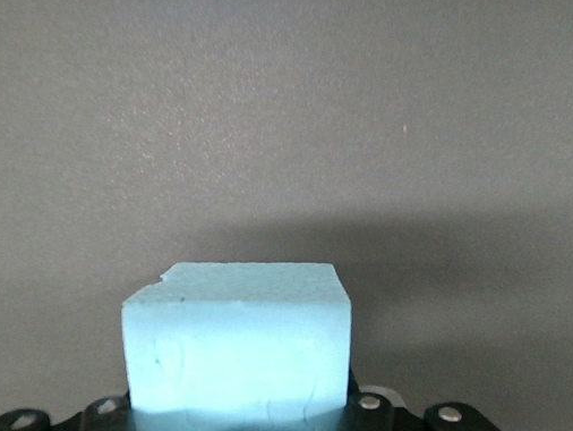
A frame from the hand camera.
Query: How far would I have to move to get from point (523,121) to point (444,77) in a straight line (cm)? Format: JSON
Result: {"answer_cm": 3.3}
Query: Depth reading at point (316,154) (cm)? Format: JSON
Result: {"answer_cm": 16.1}
Query: I'm trying to tell which is farther from the camera, point (522,204) or point (186,301). Format: JSON
Result: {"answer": "point (522,204)"}
